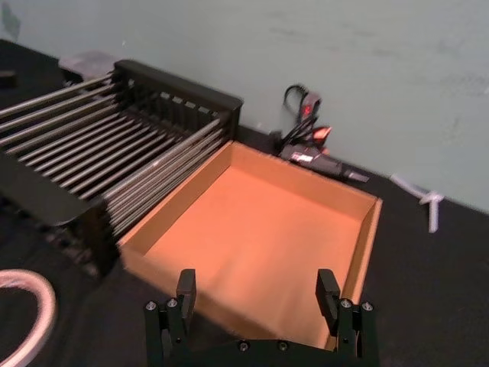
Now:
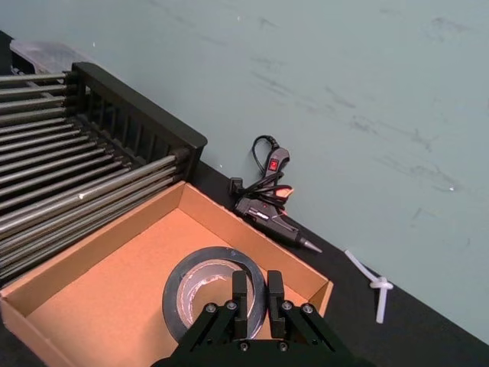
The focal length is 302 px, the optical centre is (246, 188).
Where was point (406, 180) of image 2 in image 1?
[438, 93]
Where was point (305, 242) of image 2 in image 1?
[350, 174]
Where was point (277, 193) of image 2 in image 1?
[316, 135]
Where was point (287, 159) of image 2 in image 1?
[320, 101]
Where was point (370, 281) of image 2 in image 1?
[419, 199]
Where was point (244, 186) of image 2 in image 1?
[284, 134]
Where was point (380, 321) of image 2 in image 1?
[434, 230]
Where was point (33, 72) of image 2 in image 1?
[82, 81]
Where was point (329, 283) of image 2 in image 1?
[378, 200]
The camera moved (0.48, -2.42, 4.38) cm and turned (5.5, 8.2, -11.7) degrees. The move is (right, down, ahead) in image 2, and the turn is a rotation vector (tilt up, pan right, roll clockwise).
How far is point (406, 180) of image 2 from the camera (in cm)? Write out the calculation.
In image 1: (438, 93)
Lens distortion: small
With the camera's turn undone = (438, 93) rotated by (-5.5, -8.2, 11.7) degrees = (390, 162)
Disparity in y = 162 − 180 = -18 px
Pixels from centre = 162 − 188 = -26 px
Depth = (focal length × move down − pixels from centre × move ahead) ÷ disparity = (302 × (-2.42) − (-26) × 4.38) ÷ (-18) = (-730.84 − (-113.88)) ÷ (-18) = -616.96 ÷ (-18) = 34.3 cm
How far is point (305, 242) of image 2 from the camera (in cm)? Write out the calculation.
In image 1: (350, 174)
Lens distortion: small
With the camera's turn undone = (350, 174) rotated by (-5.5, -8.2, 11.7) degrees = (302, 219)
Disparity in y = 219 − 242 = -23 px
Pixels from centre = 219 − 188 = 31 px
Depth = (focal length × move down − pixels from centre × move ahead) ÷ disparity = (302 × (-2.42) − 31 × 4.38) ÷ (-23) = (-730.84 − 135.78) ÷ (-23) = -866.62 ÷ (-23) = 37.7 cm
